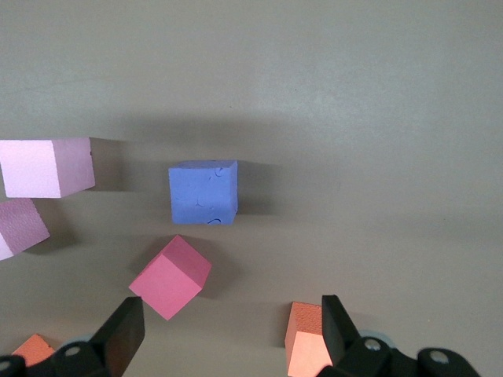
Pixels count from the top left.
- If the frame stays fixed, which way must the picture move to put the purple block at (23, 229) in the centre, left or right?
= right
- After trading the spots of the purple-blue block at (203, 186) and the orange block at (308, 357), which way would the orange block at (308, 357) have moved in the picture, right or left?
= left
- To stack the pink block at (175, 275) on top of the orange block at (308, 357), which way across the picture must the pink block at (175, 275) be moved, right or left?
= right
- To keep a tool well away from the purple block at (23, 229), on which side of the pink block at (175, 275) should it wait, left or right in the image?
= right
